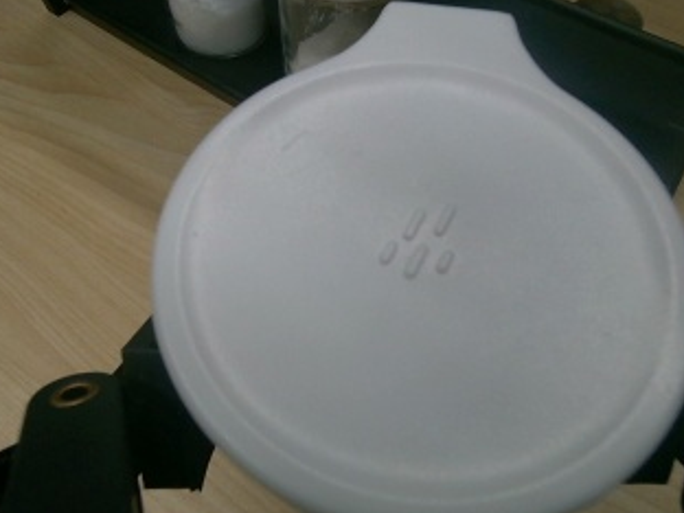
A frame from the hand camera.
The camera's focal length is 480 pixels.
The point at x=678, y=176 and the white lid at x=426, y=294 sit about 27.8 cm from each other.
Relative to the camera, the point at x=678, y=176 sits at a depth of 26.8 cm.
For the point at x=231, y=362 versus the point at x=150, y=172, the deeper object is the point at x=150, y=172.
From the lens, the point at x=560, y=261 is about 6.5 cm away.
Given the point at x=608, y=95 and the white lid at x=426, y=294, the farther one from the lens is the point at x=608, y=95.
